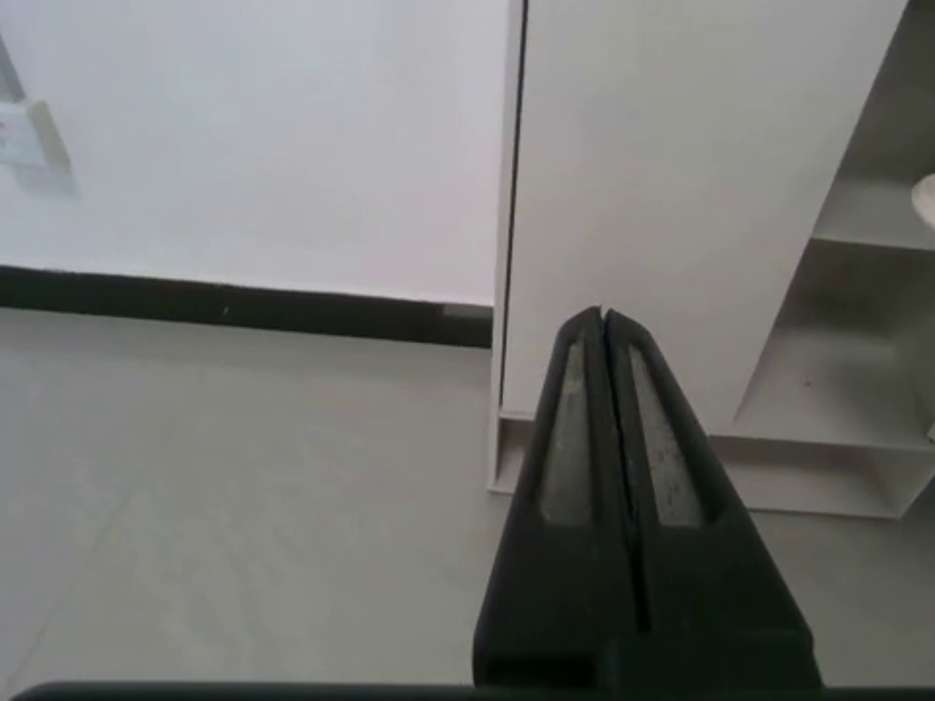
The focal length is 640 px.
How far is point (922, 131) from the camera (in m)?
0.65
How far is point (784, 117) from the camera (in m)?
0.41
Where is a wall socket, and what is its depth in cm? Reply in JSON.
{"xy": [14, 127], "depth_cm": 63.7}
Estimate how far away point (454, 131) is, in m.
0.66
